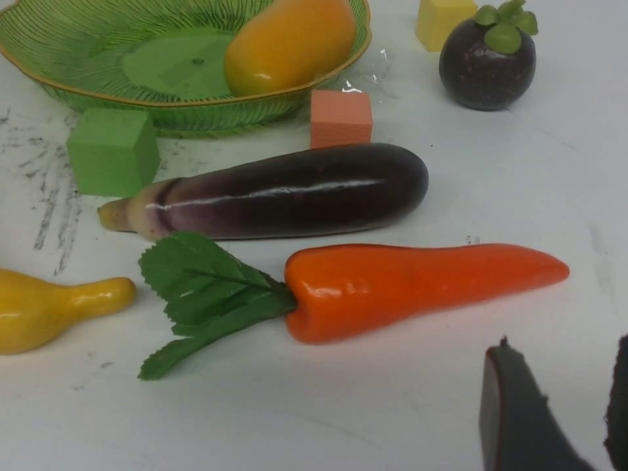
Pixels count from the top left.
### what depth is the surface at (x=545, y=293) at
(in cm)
29.0

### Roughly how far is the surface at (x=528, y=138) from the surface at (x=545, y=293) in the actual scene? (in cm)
14.0

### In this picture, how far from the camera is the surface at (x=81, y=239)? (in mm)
308

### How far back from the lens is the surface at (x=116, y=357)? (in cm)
25.6

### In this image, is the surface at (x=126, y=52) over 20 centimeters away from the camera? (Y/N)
Y

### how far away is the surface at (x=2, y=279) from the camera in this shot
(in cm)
24.6

